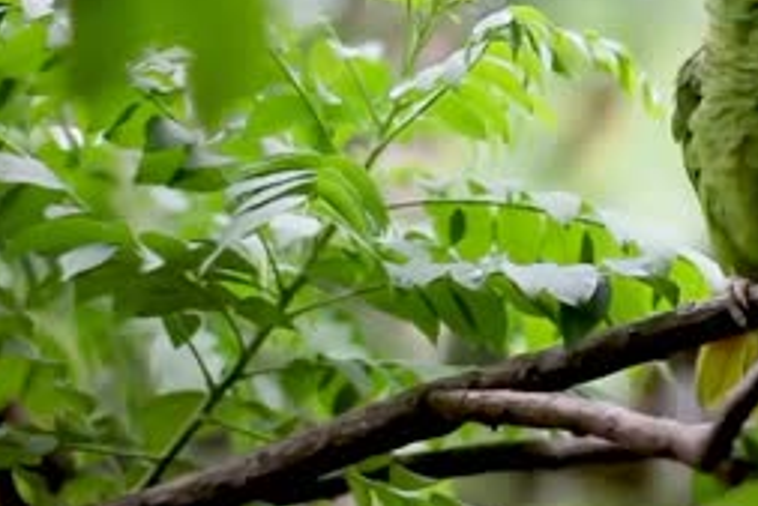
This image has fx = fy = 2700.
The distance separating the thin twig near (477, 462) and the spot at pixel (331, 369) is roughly 0.10 m.
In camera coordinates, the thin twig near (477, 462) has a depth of 1.40 m.
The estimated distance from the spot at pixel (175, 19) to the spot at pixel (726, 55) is 0.90 m.
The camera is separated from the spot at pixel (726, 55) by 1.73 m.
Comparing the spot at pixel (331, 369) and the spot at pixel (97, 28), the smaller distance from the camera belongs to the spot at pixel (97, 28).
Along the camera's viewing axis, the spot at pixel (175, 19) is 0.85 m out.
